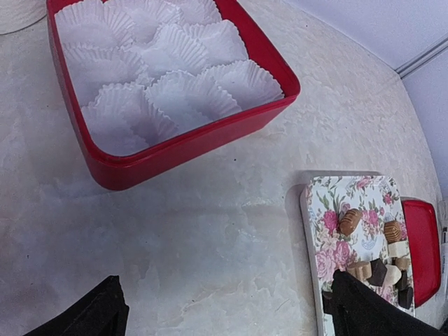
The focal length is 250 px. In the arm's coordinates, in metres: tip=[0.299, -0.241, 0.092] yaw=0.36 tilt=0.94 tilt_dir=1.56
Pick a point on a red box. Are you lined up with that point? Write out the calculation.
Red box: pixel (115, 173)
Where the gripper would land if lowered vertically: (175, 279)
Error right in the picture ~ -0.049 m
Error up in the picture ~ 0.060 m
Picture right, in the arm's axes = (cos(yaw), sin(yaw)) = (cos(0.36), sin(0.36)) = (0.936, 0.352)
Picture up, in the arm's axes = (-sin(yaw), cos(yaw)) = (-0.352, 0.936)
Move = error right * picture right + error up * picture up = -0.049 * (0.936, 0.352) + 0.060 * (-0.352, 0.936) = (-0.067, 0.039) m
New position = tip + move = (0.299, -0.241) + (-0.067, 0.039) = (0.232, -0.202) m
Length of the move = sqrt((-0.067)**2 + 0.039**2) = 0.078 m
Lined up (within 0.02 m)? 0.078 >= 0.02, so no
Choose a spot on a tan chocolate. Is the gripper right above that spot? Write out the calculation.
Tan chocolate: pixel (348, 223)
Where the gripper would land if lowered vertically: (175, 279)
Error right in the picture ~ 0.174 m
Error up in the picture ~ 0.046 m
Picture right, in the arm's axes = (cos(yaw), sin(yaw)) = (cos(0.36), sin(0.36)) = (0.936, 0.352)
Picture up, in the arm's axes = (-sin(yaw), cos(yaw)) = (-0.352, 0.936)
Move = error right * picture right + error up * picture up = 0.174 * (0.936, 0.352) + 0.046 * (-0.352, 0.936) = (0.147, 0.104) m
New position = tip + move = (0.299, -0.241) + (0.147, 0.104) = (0.446, -0.137) m
Length of the move = sqrt(0.147**2 + 0.104**2) = 0.180 m
Lined up (within 0.02 m)? 0.180 >= 0.02, so no
